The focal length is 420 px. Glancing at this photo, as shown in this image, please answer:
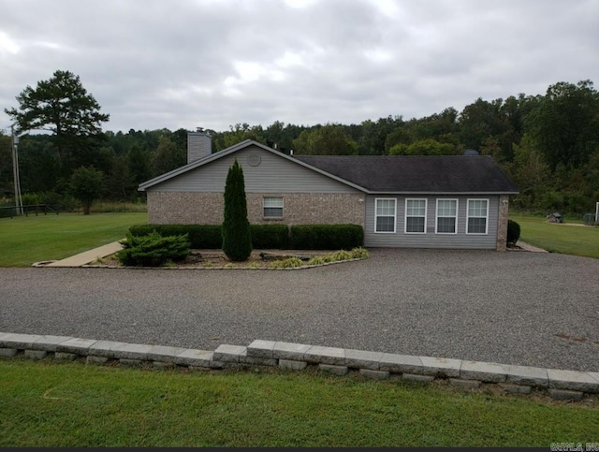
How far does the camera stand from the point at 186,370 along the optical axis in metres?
4.99

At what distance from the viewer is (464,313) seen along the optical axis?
7598mm

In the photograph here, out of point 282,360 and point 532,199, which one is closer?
point 282,360

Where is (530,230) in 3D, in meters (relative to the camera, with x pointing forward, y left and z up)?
(26.09, -14.50, -0.29)

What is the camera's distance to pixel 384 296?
9.04 metres

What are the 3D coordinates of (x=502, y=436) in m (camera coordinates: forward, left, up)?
(3.47, -1.69, -1.76)

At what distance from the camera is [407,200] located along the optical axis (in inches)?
697

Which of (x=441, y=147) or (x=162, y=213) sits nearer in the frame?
(x=162, y=213)

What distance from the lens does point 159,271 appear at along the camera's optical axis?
12305 mm

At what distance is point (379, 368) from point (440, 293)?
202 inches

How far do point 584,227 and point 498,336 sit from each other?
92.3 ft

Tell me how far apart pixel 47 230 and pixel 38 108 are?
3542cm

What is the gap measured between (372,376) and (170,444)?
2293mm

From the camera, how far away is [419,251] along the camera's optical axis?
16875 mm

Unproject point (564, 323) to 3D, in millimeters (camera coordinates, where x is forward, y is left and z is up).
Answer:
(7062, -4513, -1655)

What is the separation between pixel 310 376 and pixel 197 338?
2180 millimetres

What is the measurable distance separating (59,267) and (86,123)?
152 ft

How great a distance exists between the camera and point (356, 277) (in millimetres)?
11297

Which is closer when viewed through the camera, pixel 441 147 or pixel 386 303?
pixel 386 303

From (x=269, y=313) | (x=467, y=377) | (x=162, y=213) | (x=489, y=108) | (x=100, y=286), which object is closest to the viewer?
(x=467, y=377)

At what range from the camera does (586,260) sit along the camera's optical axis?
14.4m

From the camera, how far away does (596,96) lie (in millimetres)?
56312

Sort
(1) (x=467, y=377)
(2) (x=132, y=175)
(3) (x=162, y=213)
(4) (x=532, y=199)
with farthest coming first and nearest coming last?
(2) (x=132, y=175) → (4) (x=532, y=199) → (3) (x=162, y=213) → (1) (x=467, y=377)
